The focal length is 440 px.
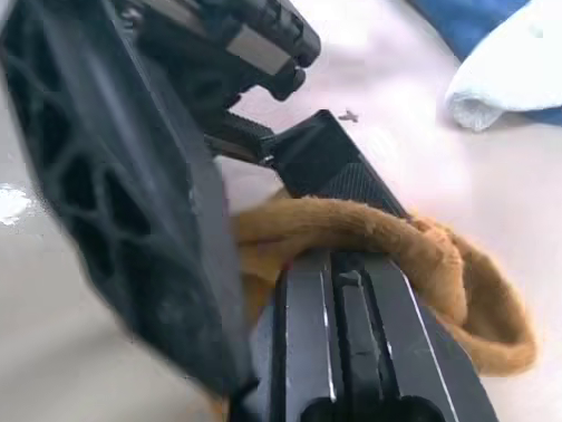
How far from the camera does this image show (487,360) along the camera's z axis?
99 mm

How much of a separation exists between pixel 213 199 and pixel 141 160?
1.2cm

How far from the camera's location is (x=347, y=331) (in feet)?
0.21

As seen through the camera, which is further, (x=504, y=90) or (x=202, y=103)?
(x=504, y=90)

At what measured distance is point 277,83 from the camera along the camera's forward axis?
12.5cm

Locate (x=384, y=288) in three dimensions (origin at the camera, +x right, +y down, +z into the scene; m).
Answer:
(0.017, 0.013, 0.074)

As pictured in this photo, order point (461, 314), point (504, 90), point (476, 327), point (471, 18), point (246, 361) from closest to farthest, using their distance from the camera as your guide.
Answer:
point (246, 361) → point (461, 314) → point (476, 327) → point (504, 90) → point (471, 18)

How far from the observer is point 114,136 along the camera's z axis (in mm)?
65

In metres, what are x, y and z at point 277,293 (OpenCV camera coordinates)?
(-0.001, 0.014, 0.076)

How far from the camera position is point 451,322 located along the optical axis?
3.60 inches

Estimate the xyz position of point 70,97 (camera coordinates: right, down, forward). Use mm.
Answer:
(-32, -17, 66)

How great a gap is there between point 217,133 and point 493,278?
9.1 cm

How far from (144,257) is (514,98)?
0.18m

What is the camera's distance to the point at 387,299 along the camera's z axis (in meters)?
0.07

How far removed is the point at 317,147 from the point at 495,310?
71 millimetres

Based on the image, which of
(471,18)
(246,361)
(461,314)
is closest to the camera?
(246,361)

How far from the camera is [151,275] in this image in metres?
0.07

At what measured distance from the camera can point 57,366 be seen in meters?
0.13

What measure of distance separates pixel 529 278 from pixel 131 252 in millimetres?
149

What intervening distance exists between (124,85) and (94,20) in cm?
1.3

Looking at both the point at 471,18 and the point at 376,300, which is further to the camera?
the point at 471,18

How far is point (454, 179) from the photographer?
0.18 m

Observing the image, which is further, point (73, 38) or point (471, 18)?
point (471, 18)
